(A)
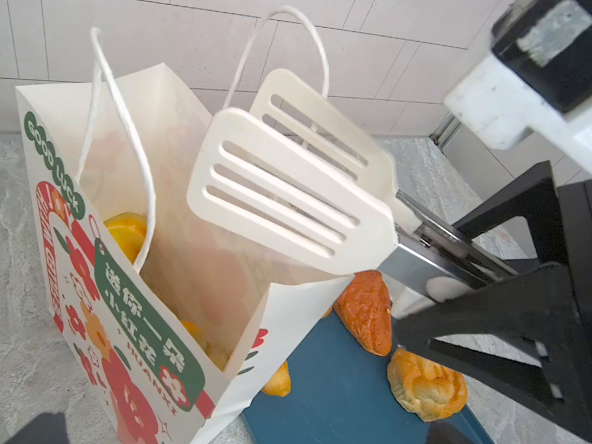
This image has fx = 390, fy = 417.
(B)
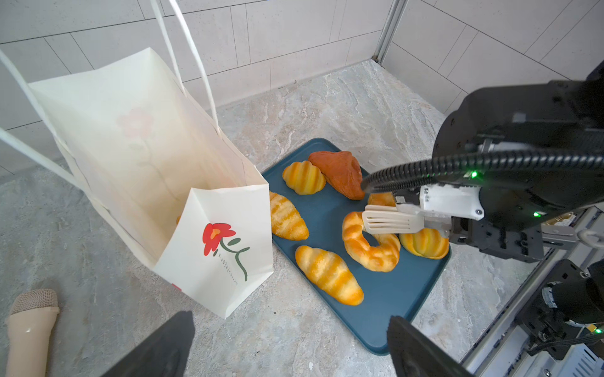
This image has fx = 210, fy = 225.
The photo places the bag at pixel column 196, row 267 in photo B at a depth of 188 millimetres.
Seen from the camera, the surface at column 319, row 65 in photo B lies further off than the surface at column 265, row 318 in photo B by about 355 millimetres.
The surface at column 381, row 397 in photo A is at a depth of 490 millimetres.
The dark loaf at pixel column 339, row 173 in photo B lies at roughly 447 millimetres from the camera.
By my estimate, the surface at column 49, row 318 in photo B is 300 millimetres from the camera.
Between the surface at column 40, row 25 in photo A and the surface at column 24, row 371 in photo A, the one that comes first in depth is the surface at column 24, row 371 in photo A.
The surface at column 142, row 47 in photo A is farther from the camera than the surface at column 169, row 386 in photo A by 323 millimetres.
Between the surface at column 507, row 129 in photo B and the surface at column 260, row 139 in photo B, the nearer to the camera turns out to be the surface at column 507, row 129 in photo B.
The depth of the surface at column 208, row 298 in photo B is 251 millimetres.
